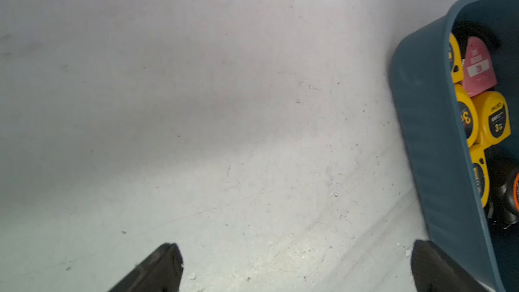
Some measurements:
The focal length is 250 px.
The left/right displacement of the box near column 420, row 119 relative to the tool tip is 11.0 centimetres to the right.
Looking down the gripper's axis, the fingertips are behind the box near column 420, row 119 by 11.5 centimetres.
